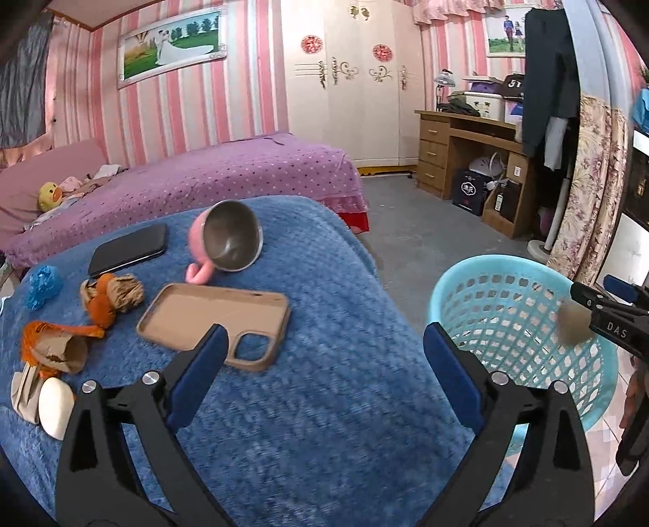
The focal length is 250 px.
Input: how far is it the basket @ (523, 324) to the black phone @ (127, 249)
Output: 61.4 cm
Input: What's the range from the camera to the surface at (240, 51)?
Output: 196.6 cm
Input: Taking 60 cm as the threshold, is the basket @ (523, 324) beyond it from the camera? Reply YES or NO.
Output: NO
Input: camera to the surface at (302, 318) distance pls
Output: 20.9 cm
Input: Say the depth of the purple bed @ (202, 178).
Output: 88.0 cm
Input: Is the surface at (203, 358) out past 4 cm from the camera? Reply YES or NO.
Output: YES
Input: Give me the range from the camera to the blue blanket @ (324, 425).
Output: 12.9 cm
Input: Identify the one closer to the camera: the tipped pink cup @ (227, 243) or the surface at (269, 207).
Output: the tipped pink cup @ (227, 243)
